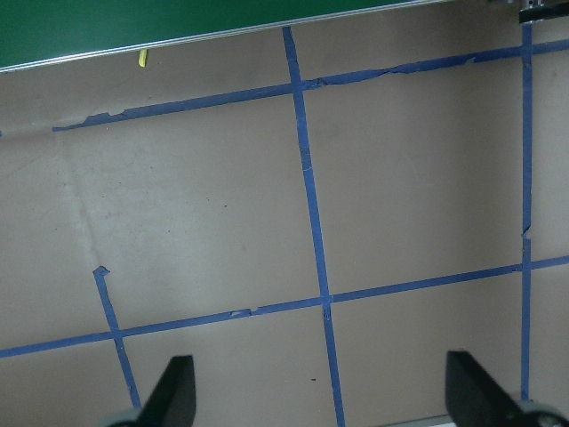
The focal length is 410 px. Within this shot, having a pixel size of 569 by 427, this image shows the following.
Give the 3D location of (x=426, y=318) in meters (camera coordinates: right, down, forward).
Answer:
(0.169, 0.129, 0.501)

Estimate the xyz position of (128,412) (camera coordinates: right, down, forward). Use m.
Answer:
(-0.200, 0.250, 0.514)

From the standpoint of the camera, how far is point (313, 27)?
407 millimetres

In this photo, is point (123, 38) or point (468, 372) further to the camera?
point (123, 38)

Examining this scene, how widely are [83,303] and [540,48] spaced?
57.0 centimetres

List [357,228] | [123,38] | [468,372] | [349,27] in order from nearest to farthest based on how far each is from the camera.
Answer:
1. [468,372]
2. [123,38]
3. [349,27]
4. [357,228]

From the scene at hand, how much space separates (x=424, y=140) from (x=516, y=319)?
260mm

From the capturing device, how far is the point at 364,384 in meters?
0.522

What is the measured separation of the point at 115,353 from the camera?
0.491m

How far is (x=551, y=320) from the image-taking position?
512 mm

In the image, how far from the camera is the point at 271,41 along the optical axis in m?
0.408

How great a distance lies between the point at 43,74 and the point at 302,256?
326 mm

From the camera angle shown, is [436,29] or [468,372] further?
[436,29]

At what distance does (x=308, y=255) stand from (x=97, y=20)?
0.998ft

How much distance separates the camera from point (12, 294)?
1.522 ft

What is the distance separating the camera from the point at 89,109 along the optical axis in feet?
1.364

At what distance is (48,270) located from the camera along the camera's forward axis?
1.506ft

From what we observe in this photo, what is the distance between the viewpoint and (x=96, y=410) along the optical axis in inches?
20.13

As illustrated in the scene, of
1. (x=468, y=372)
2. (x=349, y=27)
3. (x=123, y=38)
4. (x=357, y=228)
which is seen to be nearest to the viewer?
(x=468, y=372)

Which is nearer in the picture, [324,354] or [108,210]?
[108,210]

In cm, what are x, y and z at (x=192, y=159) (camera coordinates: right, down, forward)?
(-10.1, -5.6, 43.5)

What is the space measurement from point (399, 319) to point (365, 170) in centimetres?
19.1

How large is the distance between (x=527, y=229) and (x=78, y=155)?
505 millimetres
